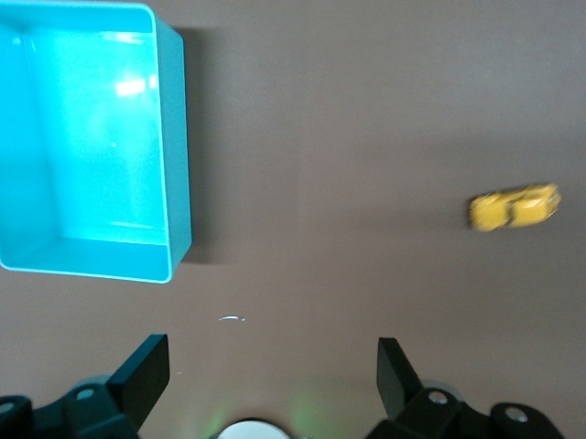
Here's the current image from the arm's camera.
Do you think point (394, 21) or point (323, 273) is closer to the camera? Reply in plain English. Closer: point (394, 21)
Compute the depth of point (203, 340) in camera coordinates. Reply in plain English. I'd estimate 60.6 cm.
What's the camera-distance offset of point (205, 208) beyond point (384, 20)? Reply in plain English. My estimate is 9.5 cm.
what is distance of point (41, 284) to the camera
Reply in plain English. It's 59.7 cm away.
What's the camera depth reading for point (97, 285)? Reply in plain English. Looks like 58.9 cm.
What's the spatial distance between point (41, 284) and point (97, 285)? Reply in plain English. Around 10.0 cm.
